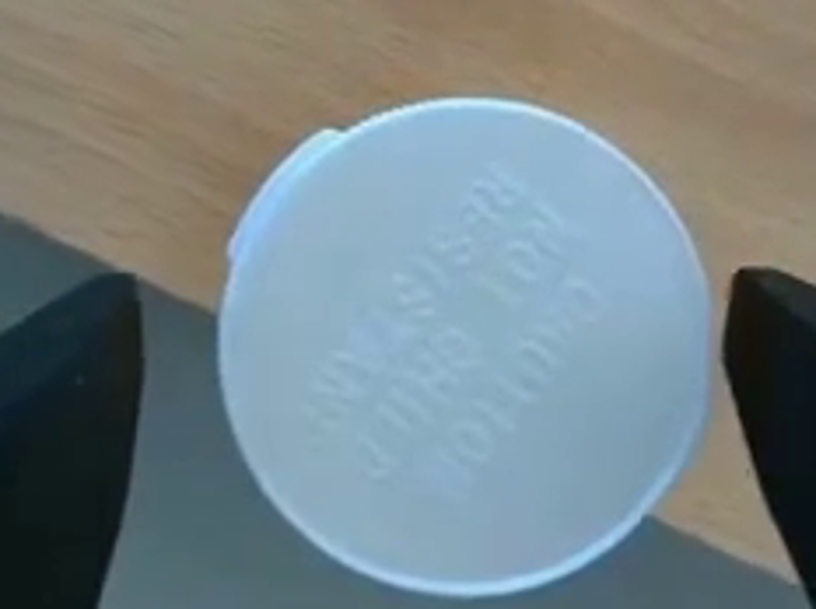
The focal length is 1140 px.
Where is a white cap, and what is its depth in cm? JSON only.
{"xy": [467, 306], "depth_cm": 9.9}
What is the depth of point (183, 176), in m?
0.169
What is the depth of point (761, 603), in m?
0.209
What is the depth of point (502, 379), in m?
0.099
